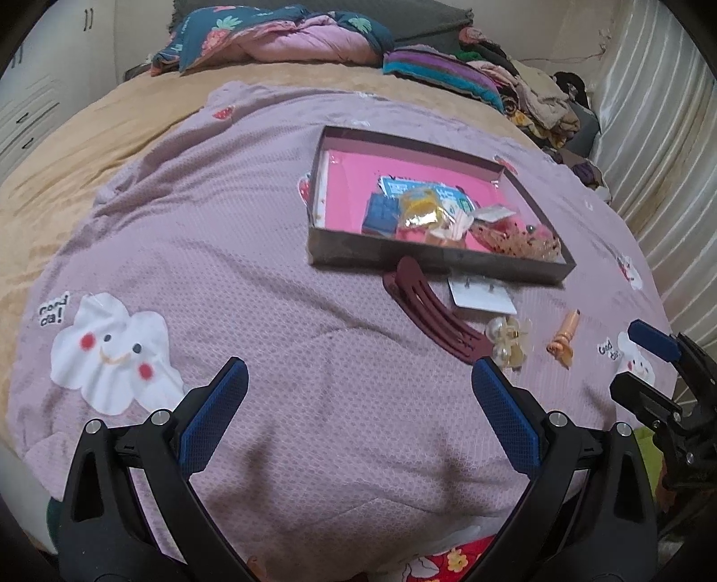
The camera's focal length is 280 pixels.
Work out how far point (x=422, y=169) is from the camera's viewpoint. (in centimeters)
Approx. 37.2 centimeters.
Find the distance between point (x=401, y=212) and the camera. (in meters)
Approx. 0.250 meters.
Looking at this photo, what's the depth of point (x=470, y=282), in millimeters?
Approx. 238 millimeters.
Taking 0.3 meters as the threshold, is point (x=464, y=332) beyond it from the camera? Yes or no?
No.
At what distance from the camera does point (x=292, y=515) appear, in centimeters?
Approx. 11.9 centimeters.
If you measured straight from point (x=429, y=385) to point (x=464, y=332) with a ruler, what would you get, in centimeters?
Approx. 5.7 centimeters.
